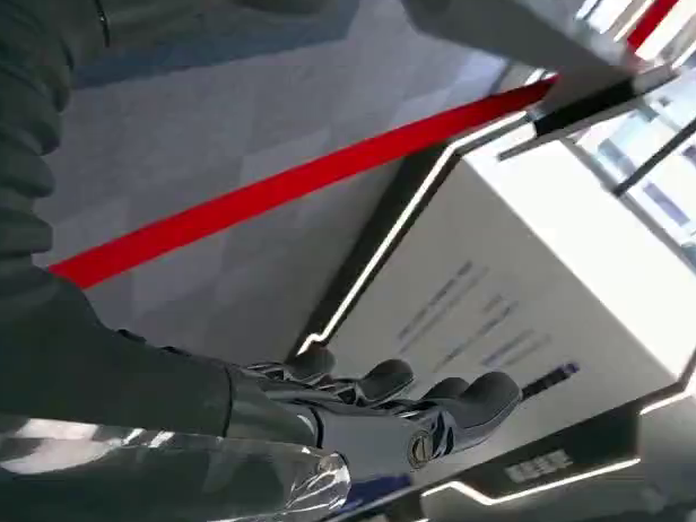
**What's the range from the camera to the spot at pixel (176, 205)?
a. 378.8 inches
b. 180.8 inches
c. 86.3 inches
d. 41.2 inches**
c.

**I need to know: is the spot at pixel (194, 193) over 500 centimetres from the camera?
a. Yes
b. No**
b.

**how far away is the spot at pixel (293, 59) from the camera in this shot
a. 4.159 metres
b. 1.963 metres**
b.

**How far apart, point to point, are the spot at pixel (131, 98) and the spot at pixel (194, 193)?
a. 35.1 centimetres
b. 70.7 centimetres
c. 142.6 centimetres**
b.

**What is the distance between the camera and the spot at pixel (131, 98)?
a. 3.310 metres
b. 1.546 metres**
b.

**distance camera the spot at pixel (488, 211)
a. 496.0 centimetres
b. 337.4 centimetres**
b.

